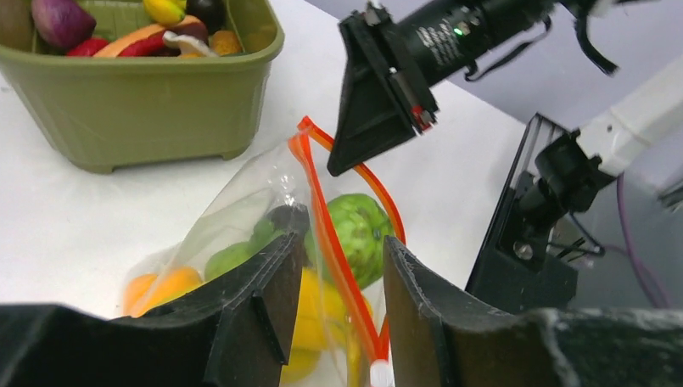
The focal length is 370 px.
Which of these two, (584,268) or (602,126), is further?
(584,268)

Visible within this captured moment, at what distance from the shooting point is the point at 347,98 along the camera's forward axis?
0.937ft

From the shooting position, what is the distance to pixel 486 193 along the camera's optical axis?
1.916 ft

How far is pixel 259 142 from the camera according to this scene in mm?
533

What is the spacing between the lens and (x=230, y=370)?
7.1 cm

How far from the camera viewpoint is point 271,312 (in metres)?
0.102

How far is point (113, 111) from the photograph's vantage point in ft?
1.182

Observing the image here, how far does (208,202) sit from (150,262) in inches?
3.76

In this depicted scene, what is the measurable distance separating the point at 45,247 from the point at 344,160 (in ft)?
1.043

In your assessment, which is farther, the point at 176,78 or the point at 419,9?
the point at 176,78

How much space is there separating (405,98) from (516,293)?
0.344 meters

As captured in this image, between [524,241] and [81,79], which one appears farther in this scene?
[524,241]

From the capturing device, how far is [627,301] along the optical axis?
0.513 metres

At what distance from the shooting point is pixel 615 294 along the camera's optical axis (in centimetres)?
51.5

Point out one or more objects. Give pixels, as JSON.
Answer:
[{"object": "white slider", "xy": [378, 377]}]

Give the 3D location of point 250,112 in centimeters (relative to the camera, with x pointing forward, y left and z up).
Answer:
(44.5, 10.9, 9.7)

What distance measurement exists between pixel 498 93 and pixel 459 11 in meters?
0.587

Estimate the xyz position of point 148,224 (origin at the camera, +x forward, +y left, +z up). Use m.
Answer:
(0.415, 0.216, -0.035)
